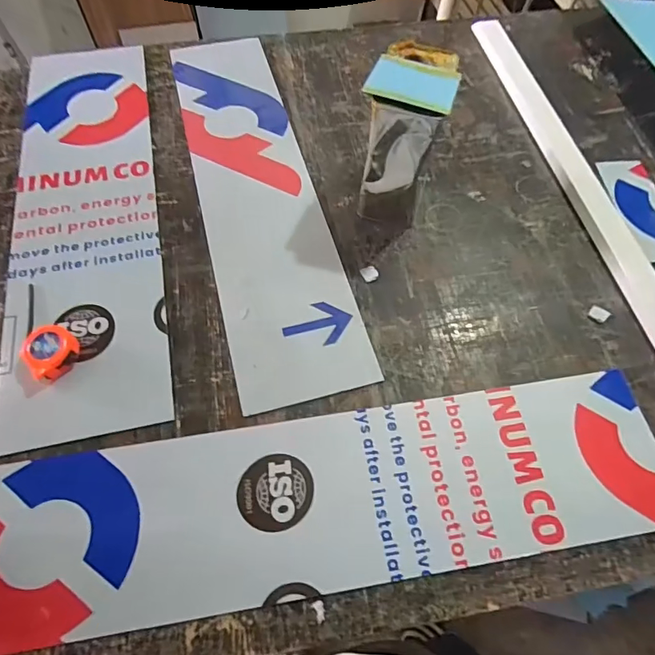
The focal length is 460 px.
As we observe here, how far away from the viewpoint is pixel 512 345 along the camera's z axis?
2.388ft

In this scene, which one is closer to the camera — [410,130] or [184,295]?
[410,130]

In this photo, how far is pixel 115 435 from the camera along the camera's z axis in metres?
0.651

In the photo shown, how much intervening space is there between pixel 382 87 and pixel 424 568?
2.111 feet

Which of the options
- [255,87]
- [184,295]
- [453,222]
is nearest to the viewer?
[184,295]

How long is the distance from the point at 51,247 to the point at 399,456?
67.1cm

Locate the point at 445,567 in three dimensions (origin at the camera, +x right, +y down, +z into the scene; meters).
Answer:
(0.147, 0.298, 0.576)

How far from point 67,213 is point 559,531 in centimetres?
92.7

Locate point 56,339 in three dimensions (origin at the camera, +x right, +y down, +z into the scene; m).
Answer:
(-0.398, 0.018, 0.681)

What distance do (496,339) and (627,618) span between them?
1.070 m

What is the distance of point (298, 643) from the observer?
0.542 metres

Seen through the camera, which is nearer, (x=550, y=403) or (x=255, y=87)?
(x=550, y=403)

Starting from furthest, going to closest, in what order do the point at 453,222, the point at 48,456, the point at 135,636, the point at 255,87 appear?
the point at 255,87 → the point at 453,222 → the point at 48,456 → the point at 135,636

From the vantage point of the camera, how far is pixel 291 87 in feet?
3.370

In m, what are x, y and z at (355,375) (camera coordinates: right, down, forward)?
(0.043, 0.072, 0.700)

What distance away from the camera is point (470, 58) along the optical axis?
1109mm

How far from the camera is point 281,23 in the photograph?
201.0 centimetres

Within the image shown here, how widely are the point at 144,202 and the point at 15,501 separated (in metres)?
0.521

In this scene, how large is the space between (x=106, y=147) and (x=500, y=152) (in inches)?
31.04

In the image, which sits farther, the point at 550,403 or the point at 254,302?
the point at 254,302

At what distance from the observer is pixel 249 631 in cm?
54.5

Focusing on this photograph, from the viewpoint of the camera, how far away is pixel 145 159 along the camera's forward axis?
89.7 centimetres

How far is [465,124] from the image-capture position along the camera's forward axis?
980mm
